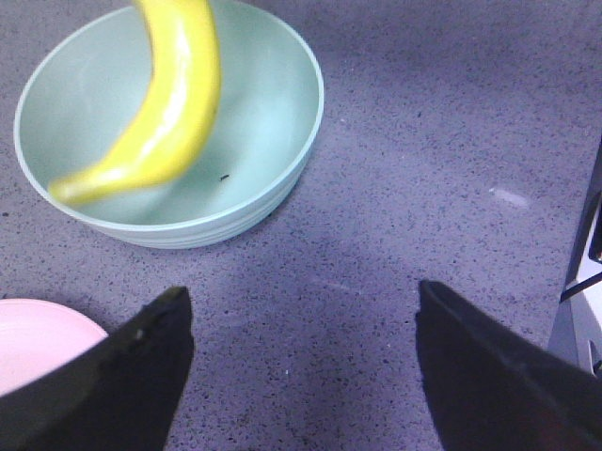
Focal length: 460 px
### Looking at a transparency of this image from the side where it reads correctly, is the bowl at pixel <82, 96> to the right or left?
Left.

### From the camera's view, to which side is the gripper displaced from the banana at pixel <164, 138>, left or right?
Right.

